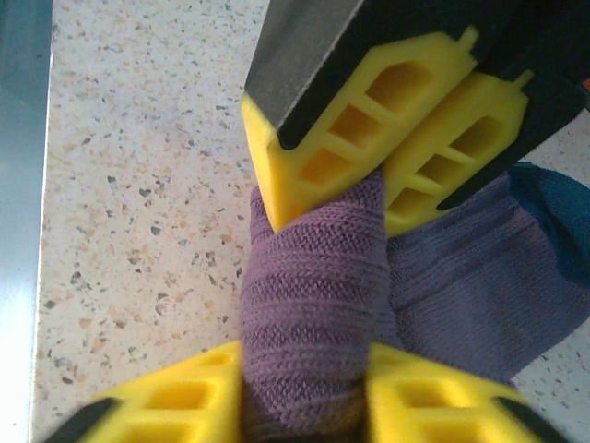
Q1. Does the gap between the lens and the point at (287, 299) exceed 40 millimetres? (yes/no)
A1. Yes

Q2. Does the gap between the lens and the point at (147, 187) exceed 300 millimetres? (yes/no)
A2. No

Q3. Does the gap between the lens and the point at (349, 273) exceed 180 millimetres? (yes/no)
A3. No

Q4. Does the gap between the lens and the point at (149, 206) exceed 70 millimetres? (yes/no)
A4. Yes

Q5. Does the gap between the lens and the point at (98, 224) exceed 300 millimetres? (yes/no)
A5. No

Q6. Does the gap between the lens and the point at (63, 53) exceed 400 millimetres? (yes/no)
A6. No

Q7. Guess how far the point at (79, 256) is from the lens. Answer in millimeters. Roughly is fine. Spell it out.
A7. One hundred thirteen millimetres

Q8. Taking depth into account, what's the distance between the point at (287, 299) and the point at (98, 224)? Answer in millimeters. Roughly is fine. Spell it out.
A8. Eighty-one millimetres

